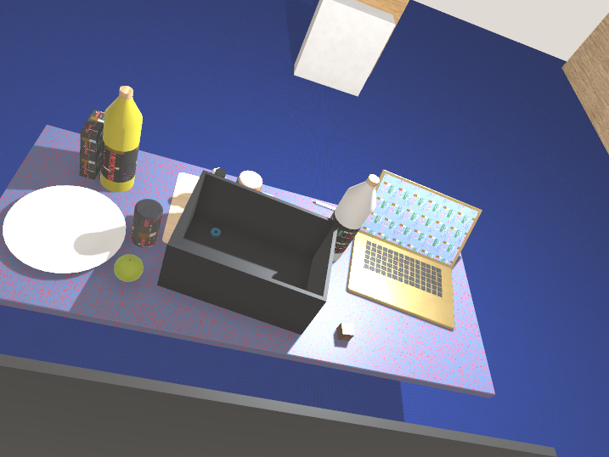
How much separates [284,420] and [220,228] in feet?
1.850

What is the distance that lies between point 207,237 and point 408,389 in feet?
4.321

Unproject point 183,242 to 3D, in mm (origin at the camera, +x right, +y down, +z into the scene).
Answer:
(-320, 37, 1270)

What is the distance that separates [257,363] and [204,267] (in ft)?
3.301

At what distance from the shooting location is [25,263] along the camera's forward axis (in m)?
1.068

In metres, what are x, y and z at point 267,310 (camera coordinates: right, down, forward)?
(-0.089, 0.199, 1.170)

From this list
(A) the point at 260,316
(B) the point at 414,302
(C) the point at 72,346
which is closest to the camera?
(A) the point at 260,316

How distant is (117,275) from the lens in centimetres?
111.6

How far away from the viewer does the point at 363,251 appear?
1.473 metres

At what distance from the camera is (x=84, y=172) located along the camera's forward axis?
1278mm

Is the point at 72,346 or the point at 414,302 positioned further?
the point at 72,346

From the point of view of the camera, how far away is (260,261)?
1321 mm

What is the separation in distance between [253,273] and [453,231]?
0.745 m

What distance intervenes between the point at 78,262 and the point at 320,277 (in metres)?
0.579

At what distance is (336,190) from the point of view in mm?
2823

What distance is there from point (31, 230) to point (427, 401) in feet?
5.733

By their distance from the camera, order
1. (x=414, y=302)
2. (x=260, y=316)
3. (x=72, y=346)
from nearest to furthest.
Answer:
(x=260, y=316), (x=414, y=302), (x=72, y=346)

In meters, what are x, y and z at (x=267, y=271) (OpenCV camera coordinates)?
(-0.100, 0.117, 1.309)

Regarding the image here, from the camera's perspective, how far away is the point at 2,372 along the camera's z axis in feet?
2.767

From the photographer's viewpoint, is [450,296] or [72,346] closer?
[450,296]

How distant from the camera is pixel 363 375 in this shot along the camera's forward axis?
83.44 inches

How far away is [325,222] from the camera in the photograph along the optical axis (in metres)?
1.279
